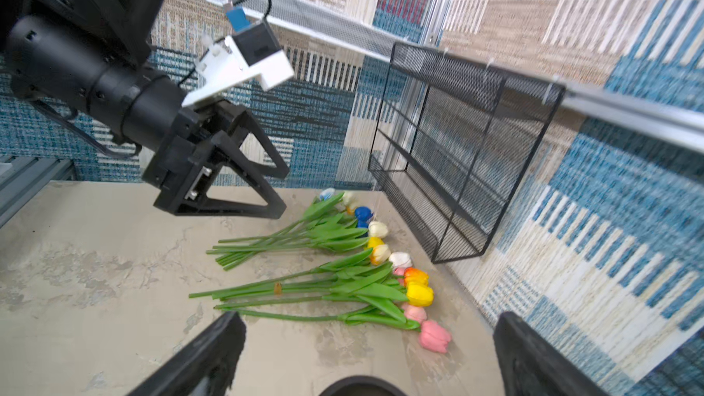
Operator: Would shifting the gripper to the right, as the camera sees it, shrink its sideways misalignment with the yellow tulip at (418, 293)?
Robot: yes
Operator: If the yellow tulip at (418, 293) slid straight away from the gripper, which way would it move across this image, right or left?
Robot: right
